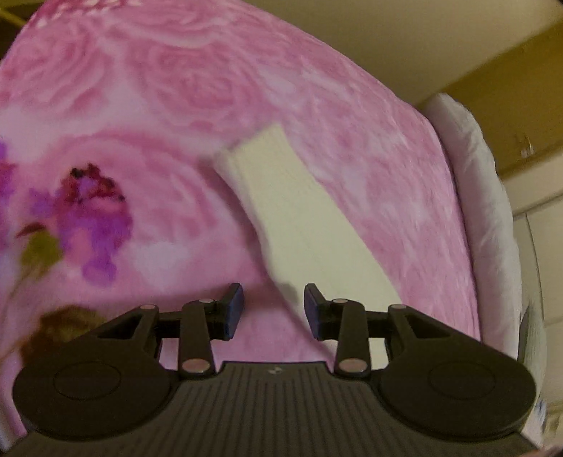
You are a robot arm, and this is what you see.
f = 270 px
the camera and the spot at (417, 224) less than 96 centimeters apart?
yes
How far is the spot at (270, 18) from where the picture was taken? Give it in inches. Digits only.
10.9
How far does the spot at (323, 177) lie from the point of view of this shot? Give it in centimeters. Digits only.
24.4
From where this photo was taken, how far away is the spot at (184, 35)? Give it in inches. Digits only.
7.0
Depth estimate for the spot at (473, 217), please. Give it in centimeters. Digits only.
57.8
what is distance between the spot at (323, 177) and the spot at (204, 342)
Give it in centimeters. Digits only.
20.0
